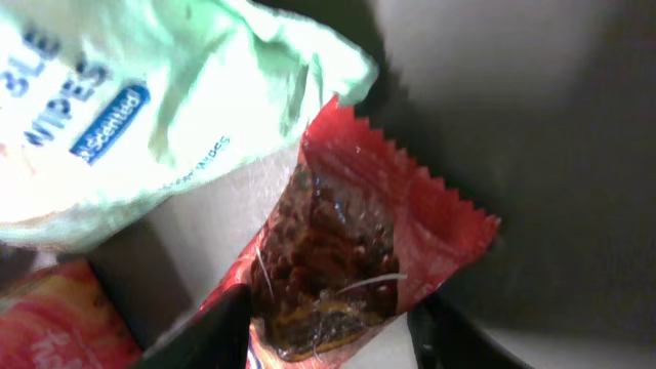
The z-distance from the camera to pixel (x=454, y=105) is 2.9 inches.
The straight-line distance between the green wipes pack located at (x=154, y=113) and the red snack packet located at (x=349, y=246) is 1.8 inches.
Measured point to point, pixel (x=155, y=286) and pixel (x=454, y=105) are 4.8 inches apart.
